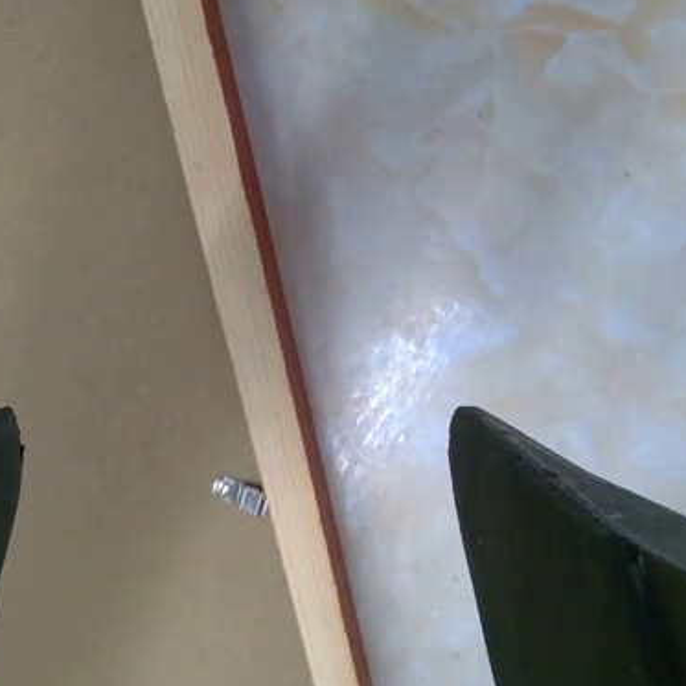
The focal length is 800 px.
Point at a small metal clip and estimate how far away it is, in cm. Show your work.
Pixel: (234, 491)
Edges: (211, 485), (267, 504)
Apparent size = √((267 - 211)² + (504 - 485)²) = 59 px
True size ≈ 1.8 cm
Depth = focal length · true size / apparent size = 800 · 1.8 / 59 = 24.4 cm
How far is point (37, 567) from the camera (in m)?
0.270
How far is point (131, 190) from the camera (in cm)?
21.8
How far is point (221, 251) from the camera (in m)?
0.204
